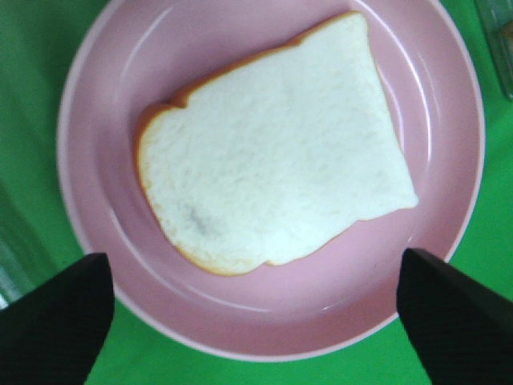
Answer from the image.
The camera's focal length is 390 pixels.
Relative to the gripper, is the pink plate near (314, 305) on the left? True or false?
False.

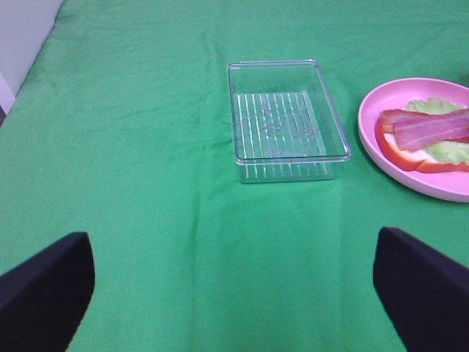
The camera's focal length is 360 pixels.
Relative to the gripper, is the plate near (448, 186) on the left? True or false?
False.

